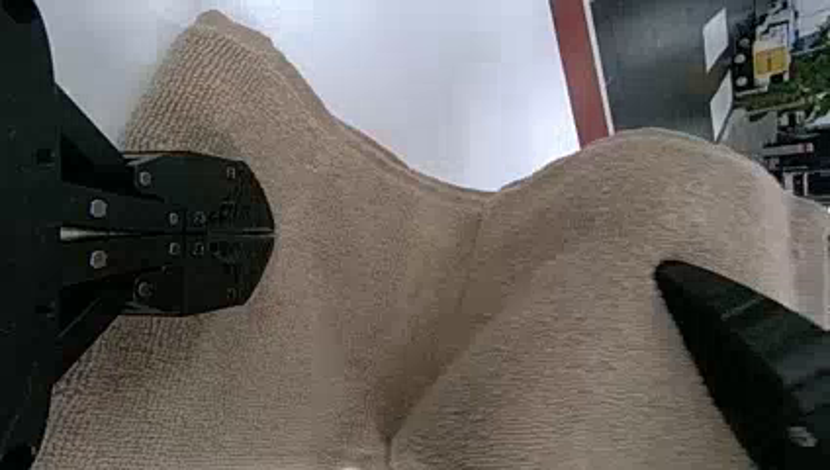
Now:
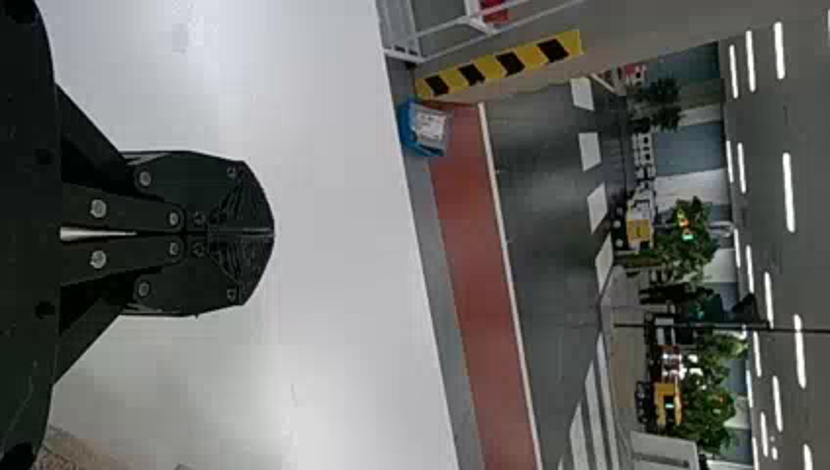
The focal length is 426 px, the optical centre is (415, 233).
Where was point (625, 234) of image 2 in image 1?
[751, 69]
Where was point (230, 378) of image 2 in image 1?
[381, 39]
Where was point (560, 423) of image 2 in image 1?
hidden
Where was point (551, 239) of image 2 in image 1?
[657, 81]
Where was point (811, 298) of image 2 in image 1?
out of view
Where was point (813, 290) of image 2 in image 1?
out of view
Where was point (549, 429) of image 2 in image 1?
hidden
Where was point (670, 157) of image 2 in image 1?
out of view
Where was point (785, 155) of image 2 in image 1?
out of view
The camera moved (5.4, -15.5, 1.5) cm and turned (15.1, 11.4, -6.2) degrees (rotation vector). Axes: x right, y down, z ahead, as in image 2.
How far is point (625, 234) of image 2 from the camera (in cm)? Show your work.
Match in image 1: (751, 69)
Lens distortion: small
With the camera's turn undone = (751, 69) rotated by (-15.1, -11.4, 6.2) degrees = (626, 227)
Parallax in y = 227 − 234 = -7 px, too small to triangulate
Depth ≈ 805.5 cm
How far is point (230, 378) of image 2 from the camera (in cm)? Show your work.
Match in image 1: (381, 39)
Lens distortion: small
With the camera's turn undone = (381, 39) rotated by (-15.1, -11.4, 6.2) degrees = (314, 152)
Parallax in y = 152 − 378 = -226 px
Pixels from centre = 152 − 233 = -81 px
Depth = (focal length × move down − pixels from centre × move ahead) / parallax = (426 × (-15.5) − (-81) × 1.5) / (-226) = (-6603 − (-121.5)) / (-226) = -6481.5 / (-226) = 28.7 cm
